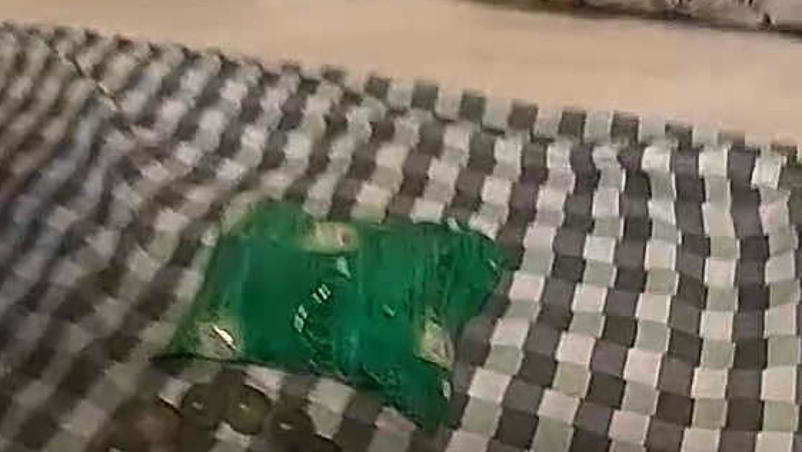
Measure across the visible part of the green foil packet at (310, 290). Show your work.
Real size ~ 7.4 cm
Endpoints: (209, 262), (458, 331)
Size in the image = sqrt((458 - 209)**2 + (331 - 262)**2) = 258 px
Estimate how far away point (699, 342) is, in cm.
22.3
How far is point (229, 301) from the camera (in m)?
0.236
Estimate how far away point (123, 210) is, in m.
0.282
